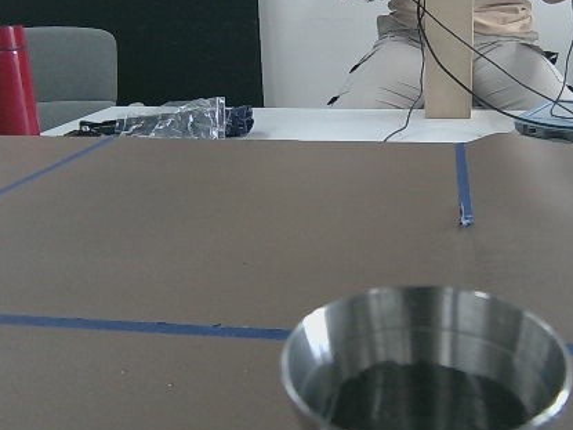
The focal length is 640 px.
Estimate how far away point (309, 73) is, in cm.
259.3
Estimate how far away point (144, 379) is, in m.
0.297
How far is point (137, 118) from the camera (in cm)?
106.5
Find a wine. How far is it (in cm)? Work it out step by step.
Position in the image: (428, 403)
Endpoints: (327, 403), (521, 403)
Span in the image = 521 - 327 = 194 px
Physical span ~ 3.6 cm
Depth = focal length * physical span / span in the image = 640 * 3.6 / 194 = 11.9 cm
